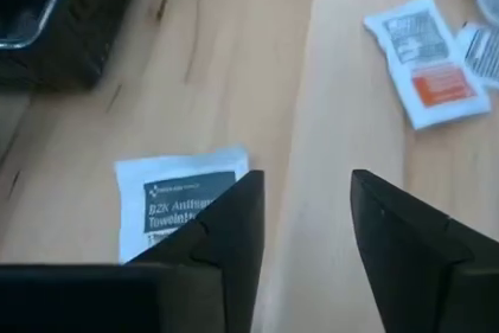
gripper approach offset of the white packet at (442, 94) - 5.1 cm
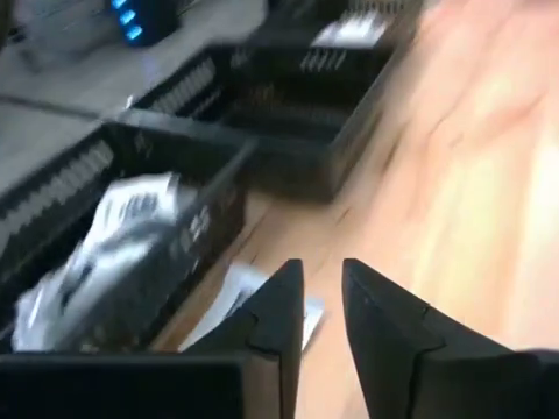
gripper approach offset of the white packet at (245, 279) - 7.6 cm
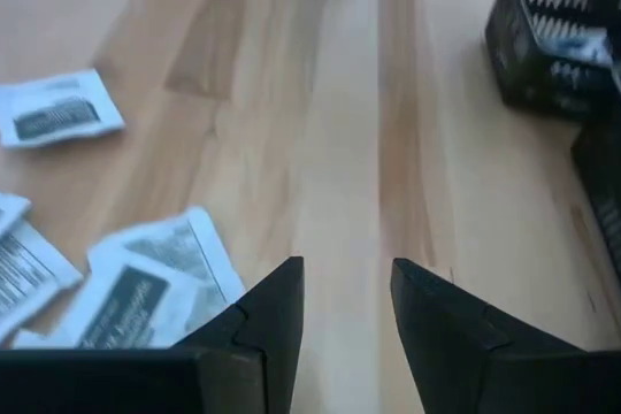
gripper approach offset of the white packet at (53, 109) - 10.0 cm
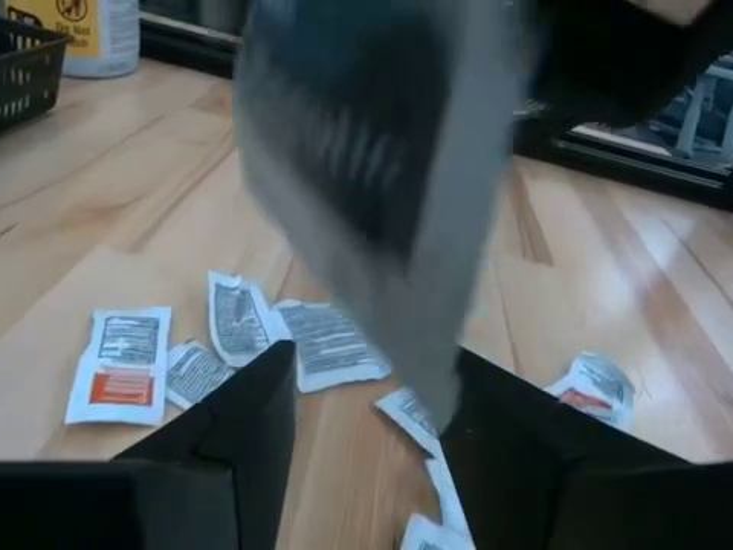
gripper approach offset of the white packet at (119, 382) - 6.5 cm
